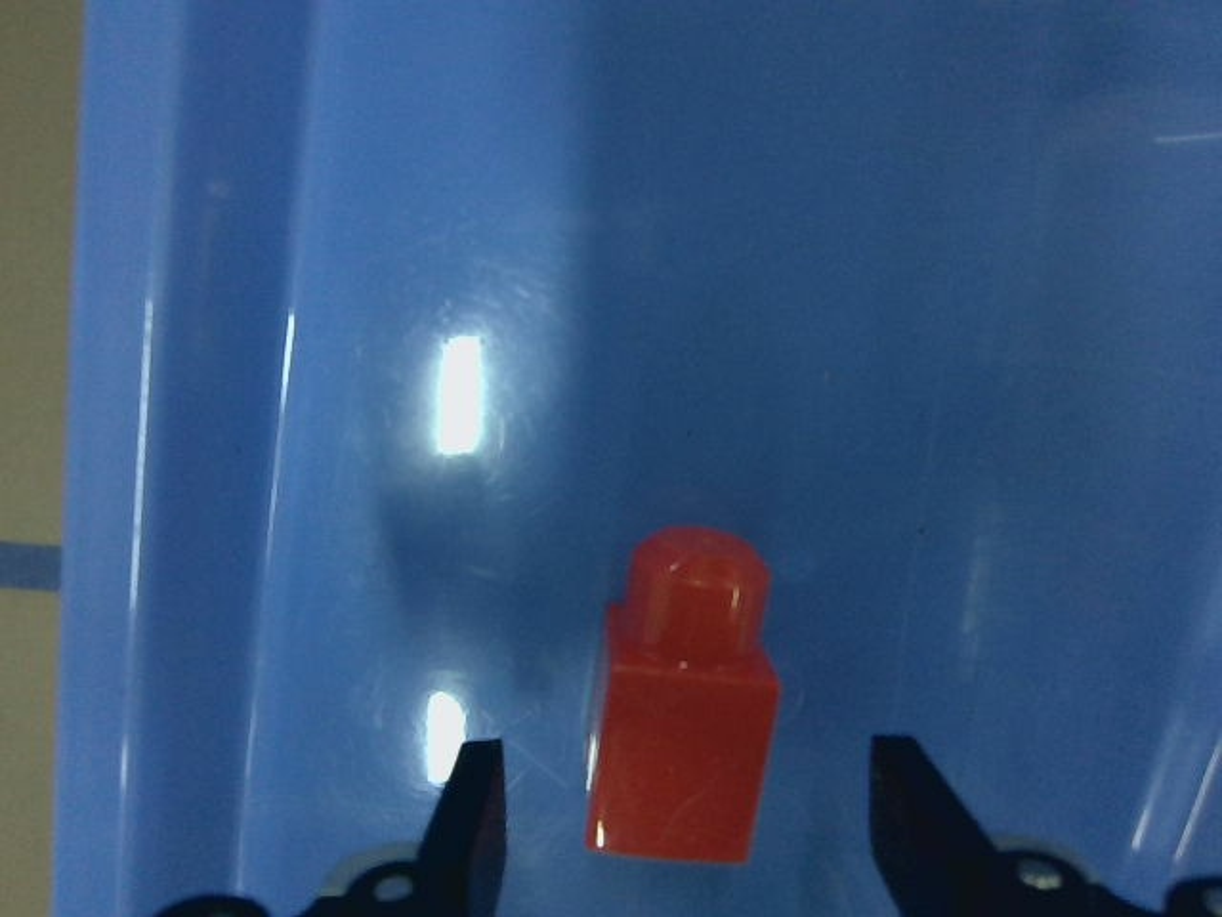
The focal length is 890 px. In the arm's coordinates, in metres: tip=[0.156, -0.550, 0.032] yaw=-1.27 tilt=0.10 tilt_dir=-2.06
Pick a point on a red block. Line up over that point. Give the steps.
Red block: pixel (684, 736)
Spot straight below the gripper: (679, 759)
Gap right in the picture ≈ 0.001 m
Gap up in the picture ≈ 0.005 m
Picture right, in the arm's axes = (cos(yaw), sin(yaw)) = (cos(-1.27), sin(-1.27)) = (0.296, -0.955)
Picture up, in the arm's axes = (-sin(yaw), cos(yaw)) = (0.955, 0.296)
Move = gap right * picture right + gap up * picture up = 0.001 * (0.296, -0.955) + 0.005 * (0.955, 0.296) = (0.005, 0.001) m
Goal = tip + move = (0.156, -0.550) + (0.005, 0.001) = (0.161, -0.549) m
Distance to move = sqrt(0.005^2 + 0.001^2) = 0.005 m
Already lined up (within 0.02 m)? 0.005 < 0.02, so yes
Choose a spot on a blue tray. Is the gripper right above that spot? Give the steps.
Blue tray: pixel (862, 289)
Spot straight below the gripper: (679, 759)
Gap right in the picture ≈ 0.043 m
Gap up in the picture ≈ 0.087 m
Picture right, in the arm's axes = (cos(yaw), sin(yaw)) = (cos(-1.27), sin(-1.27)) = (0.296, -0.955)
Picture up, in the arm's axes = (-sin(yaw), cos(yaw)) = (0.955, 0.296)
Move = gap right * picture right + gap up * picture up = 0.043 * (0.296, -0.955) + 0.087 * (0.955, 0.296) = (0.096, -0.015) m
Goal = tip + move = (0.156, -0.550) + (0.096, -0.015) = (0.252, -0.565) m
Distance to move = sqrt(0.096^2 + (-0.015)^2) = 0.097 m
Lined up (within 0.02 m)? 0.097 >= 0.02, so no
